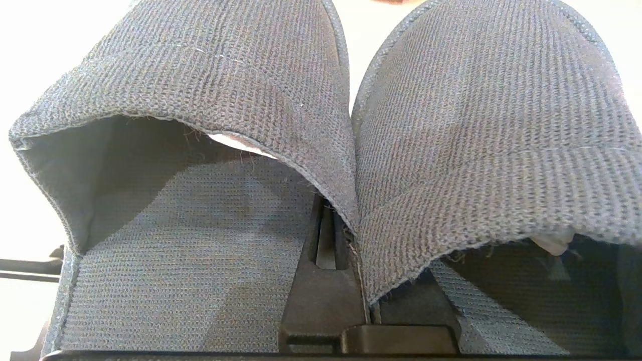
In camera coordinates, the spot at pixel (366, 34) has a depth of 0.58m.
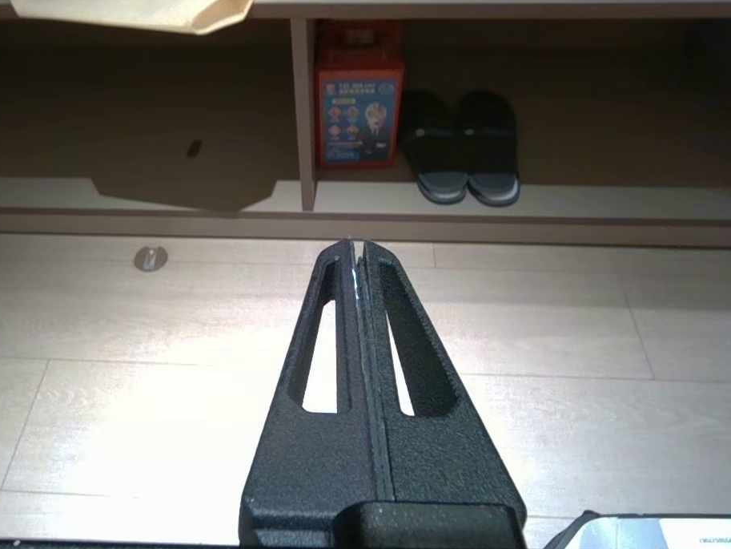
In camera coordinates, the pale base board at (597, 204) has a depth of 0.92m.
